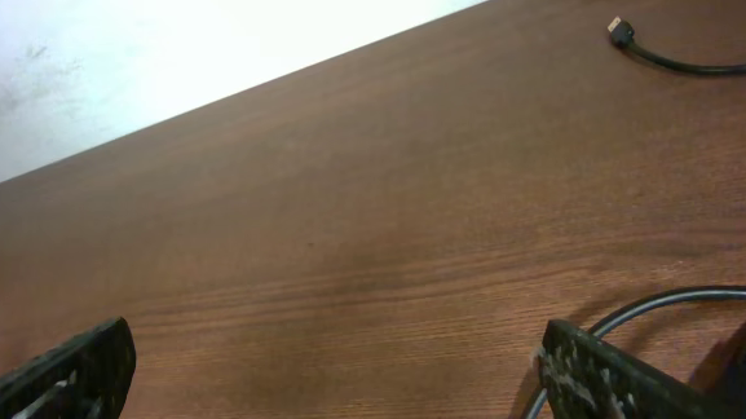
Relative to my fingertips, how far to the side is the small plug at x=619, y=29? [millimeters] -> For the small plug at x=619, y=29: 246 mm to the right.
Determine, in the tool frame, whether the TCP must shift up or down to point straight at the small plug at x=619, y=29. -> In the gripper's own frame, pointing straight at the small plug at x=619, y=29 requires the gripper to move up.
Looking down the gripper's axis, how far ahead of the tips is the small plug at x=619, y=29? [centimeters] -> Roughly 32.1 cm.
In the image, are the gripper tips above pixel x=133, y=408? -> Yes.
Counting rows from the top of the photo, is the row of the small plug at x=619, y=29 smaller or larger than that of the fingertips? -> The row number is smaller for the small plug at x=619, y=29.
